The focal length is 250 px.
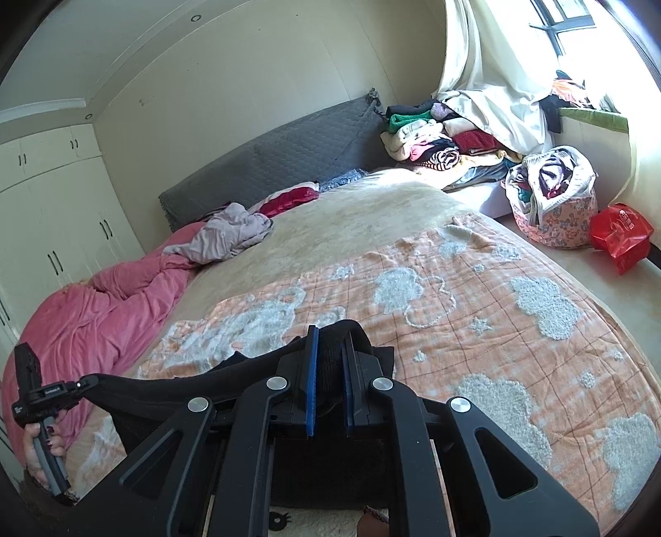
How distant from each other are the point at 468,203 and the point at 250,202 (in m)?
1.647

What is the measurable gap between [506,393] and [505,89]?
1.883 meters

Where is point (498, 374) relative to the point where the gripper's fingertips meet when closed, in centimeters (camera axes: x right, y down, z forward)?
(19.2, 8.2, 9.5)

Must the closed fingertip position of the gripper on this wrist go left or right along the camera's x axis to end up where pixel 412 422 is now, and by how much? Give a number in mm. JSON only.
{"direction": "right", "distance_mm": 22}

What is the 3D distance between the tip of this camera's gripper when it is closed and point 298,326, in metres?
0.353

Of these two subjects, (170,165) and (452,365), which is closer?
(452,365)

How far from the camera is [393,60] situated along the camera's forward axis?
1.611m

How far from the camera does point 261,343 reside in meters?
0.464

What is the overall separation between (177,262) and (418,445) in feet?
4.159

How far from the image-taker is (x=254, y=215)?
1295 millimetres

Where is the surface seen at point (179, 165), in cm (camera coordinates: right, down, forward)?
(-146.8, -103.7, 204.3)

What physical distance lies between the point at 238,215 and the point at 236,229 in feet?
0.336

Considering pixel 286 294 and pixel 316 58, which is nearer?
pixel 286 294

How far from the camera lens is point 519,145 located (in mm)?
1073

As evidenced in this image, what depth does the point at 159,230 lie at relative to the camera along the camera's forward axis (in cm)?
232.5

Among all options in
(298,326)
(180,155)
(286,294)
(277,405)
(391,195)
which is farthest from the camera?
(180,155)

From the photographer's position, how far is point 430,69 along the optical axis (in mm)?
1597

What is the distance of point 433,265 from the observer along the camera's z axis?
47.0 centimetres

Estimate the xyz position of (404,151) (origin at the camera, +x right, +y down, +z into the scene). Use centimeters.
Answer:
(46.9, -73.7, 140.4)

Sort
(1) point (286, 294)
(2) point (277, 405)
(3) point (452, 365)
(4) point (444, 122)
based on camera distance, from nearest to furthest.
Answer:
(2) point (277, 405) → (3) point (452, 365) → (1) point (286, 294) → (4) point (444, 122)

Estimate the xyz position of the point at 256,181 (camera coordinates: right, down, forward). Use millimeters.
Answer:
(-590, -737, 1942)

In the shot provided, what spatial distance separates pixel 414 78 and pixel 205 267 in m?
2.228

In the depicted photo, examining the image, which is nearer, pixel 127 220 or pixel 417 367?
pixel 417 367

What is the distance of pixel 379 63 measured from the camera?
164.3 centimetres

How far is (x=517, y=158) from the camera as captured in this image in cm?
114.2

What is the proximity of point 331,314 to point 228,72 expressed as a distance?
2.460 m

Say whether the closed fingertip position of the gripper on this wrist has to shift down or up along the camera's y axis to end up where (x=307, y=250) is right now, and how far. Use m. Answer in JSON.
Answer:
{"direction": "up", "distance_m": 0.105}
